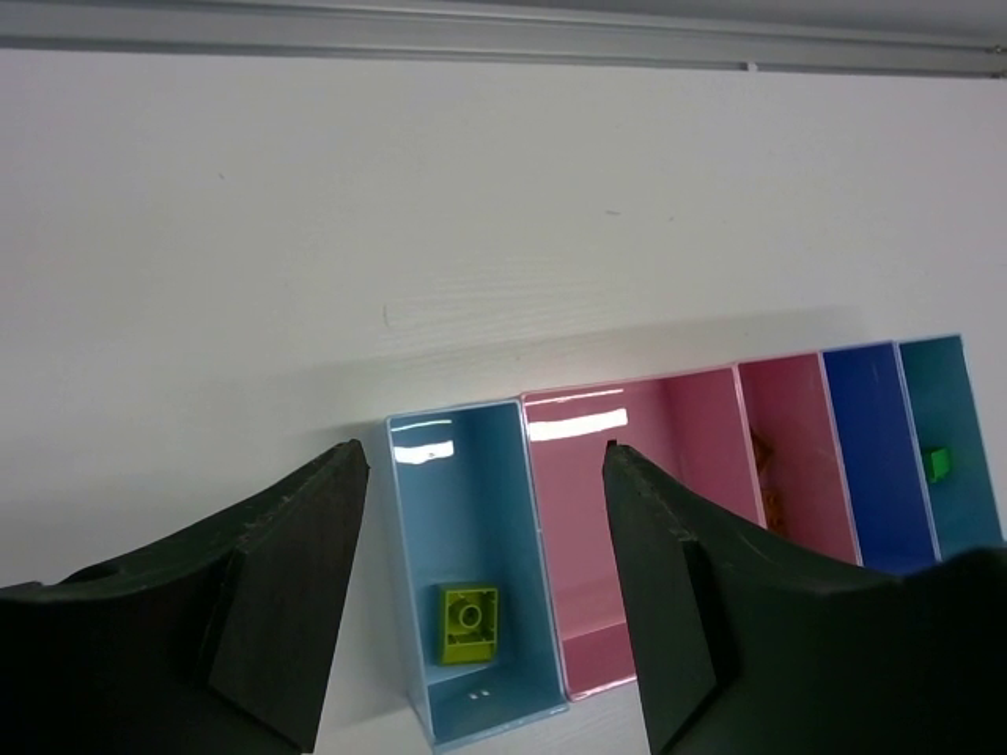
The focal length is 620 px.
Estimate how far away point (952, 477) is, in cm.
48.7
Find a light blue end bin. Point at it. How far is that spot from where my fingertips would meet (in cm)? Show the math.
Where the fingertips would meet: pixel (481, 455), depth: about 14.9 cm
Light blue end bin: pixel (466, 518), depth: about 38.7 cm
Ahead = object depth - fingertip depth = 38.7 - 14.9 = 23.8 cm
Right of the fingertips: about -2.0 cm
Down from the fingertips: about 6.9 cm
Total distance = sqrt(ahead^2 + right^2 + down^2) = sqrt(23.8^2 + (-2.0)^2 + 6.9^2) = 24.9 cm
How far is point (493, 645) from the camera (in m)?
0.365
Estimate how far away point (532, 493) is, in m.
0.334
